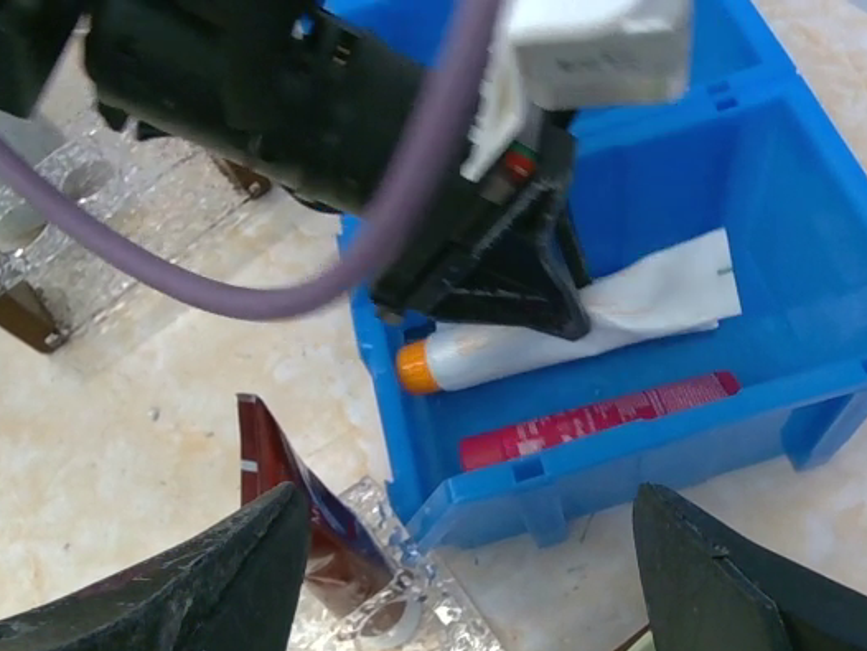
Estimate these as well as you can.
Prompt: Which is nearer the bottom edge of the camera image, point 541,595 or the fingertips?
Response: Point 541,595 is nearer the bottom of the camera image than the fingertips.

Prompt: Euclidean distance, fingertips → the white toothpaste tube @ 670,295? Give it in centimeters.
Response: 19.2 cm from the fingertips.

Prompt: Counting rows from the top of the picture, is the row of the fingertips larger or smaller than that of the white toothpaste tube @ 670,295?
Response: The row number is larger for the fingertips.

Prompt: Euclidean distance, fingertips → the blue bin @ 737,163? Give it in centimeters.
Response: 27.6 cm from the fingertips.

